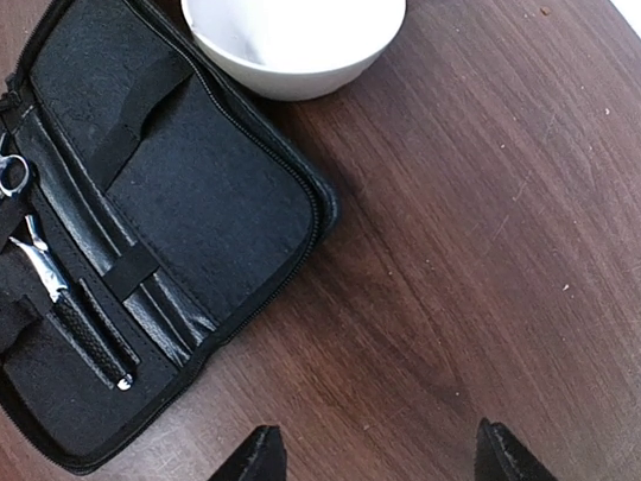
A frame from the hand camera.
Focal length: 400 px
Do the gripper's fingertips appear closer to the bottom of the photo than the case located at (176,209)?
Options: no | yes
yes
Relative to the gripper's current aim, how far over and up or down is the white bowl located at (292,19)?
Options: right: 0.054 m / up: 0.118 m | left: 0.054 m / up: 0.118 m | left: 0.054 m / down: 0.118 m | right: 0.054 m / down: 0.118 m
left: 0.054 m / up: 0.118 m
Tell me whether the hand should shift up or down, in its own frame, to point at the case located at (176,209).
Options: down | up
up
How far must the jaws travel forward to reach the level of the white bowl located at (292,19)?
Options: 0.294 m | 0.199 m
0.199 m
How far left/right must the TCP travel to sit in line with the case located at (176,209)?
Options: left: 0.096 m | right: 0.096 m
left: 0.096 m
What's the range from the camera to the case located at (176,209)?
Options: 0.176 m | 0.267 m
0.176 m
